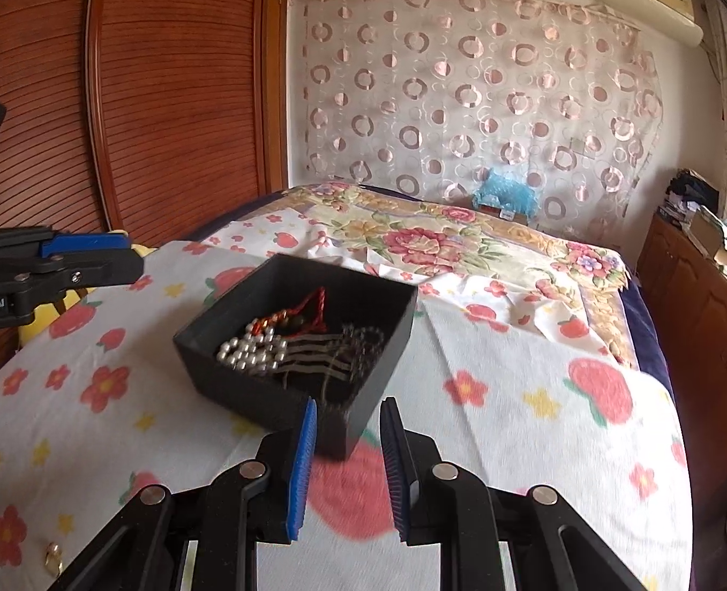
(1) Estimate depth: point (433, 245).
(A) 1094 millimeters (B) 2025 millimeters (C) 591 millimeters
Solution: A
(2) How far away from the viewer does point (388, 52) sit?
(A) 1618 millimeters (B) 3426 millimeters (C) 7257 millimeters (D) 764 millimeters
Solution: A
(3) Out of point (239, 184) and point (165, 454), which one is the farther away?
(A) point (165, 454) (B) point (239, 184)
Solution: B
(4) camera to point (428, 238) distance pls
(A) 145 millimeters (B) 572 millimeters (C) 288 millimeters (D) 1136 millimeters
Solution: D
(5) depth from camera for point (504, 128)
(A) 750 millimeters (B) 343 millimeters (C) 157 millimeters (D) 1639 millimeters
Solution: D
(6) Check whether the distance from the camera to point (243, 216) exceeds 400 millimeters.
(A) Yes (B) No
Solution: A
(7) Tell me the distance between point (165, 454) and point (239, 184).
(A) 416 millimeters (B) 713 millimeters (C) 1222 millimeters
Solution: C
